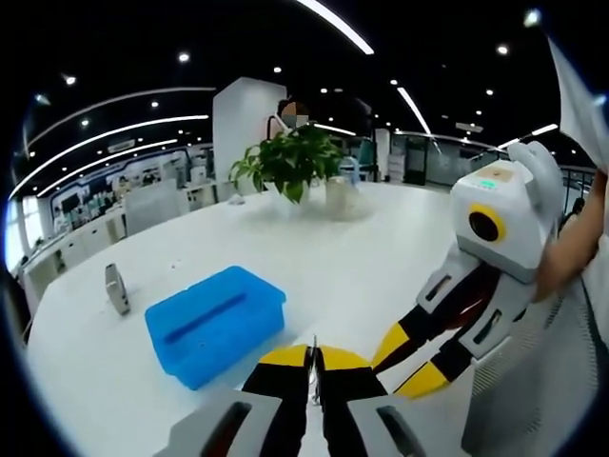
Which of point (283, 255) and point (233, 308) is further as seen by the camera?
point (283, 255)

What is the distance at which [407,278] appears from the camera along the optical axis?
34.1 centimetres

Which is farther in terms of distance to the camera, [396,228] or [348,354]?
[396,228]

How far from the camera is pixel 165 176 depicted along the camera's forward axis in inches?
139.01

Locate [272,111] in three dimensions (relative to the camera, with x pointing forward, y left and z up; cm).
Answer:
(296.1, 75.9, 243.4)

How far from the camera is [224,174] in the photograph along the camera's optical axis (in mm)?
3425

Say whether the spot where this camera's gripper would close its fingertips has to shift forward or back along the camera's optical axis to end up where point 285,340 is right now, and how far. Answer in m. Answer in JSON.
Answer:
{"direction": "forward", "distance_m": 0.117}

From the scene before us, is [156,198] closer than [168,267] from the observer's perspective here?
No

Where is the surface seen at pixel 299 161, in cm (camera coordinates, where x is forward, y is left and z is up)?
(58.1, 4.8, 26.5)

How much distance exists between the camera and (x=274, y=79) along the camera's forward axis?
8.710ft

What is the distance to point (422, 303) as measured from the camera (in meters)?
0.135

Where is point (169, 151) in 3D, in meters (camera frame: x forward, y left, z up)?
(3.469, 3.485, 2.279)

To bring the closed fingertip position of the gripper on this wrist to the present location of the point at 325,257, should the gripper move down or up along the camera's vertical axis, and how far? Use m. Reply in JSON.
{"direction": "up", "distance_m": 0.035}

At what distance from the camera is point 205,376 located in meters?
0.159

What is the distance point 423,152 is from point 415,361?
220.57 inches

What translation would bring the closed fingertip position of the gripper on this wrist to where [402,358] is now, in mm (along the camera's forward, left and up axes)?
(19, -69, -34)

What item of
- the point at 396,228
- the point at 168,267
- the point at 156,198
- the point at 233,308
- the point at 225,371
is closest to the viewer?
the point at 225,371

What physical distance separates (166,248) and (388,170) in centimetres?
543.6

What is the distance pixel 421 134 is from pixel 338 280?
5.546 meters

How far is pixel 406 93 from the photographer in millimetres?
2759

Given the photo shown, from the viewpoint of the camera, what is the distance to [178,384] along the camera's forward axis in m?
0.152

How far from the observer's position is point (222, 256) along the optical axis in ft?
1.467

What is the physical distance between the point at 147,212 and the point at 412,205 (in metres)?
1.762

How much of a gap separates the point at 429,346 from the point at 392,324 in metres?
0.063

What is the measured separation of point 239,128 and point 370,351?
12.022ft

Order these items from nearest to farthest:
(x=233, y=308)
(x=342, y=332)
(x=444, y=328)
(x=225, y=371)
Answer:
(x=444, y=328)
(x=225, y=371)
(x=342, y=332)
(x=233, y=308)

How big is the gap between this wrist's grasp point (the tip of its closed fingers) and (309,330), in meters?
0.143
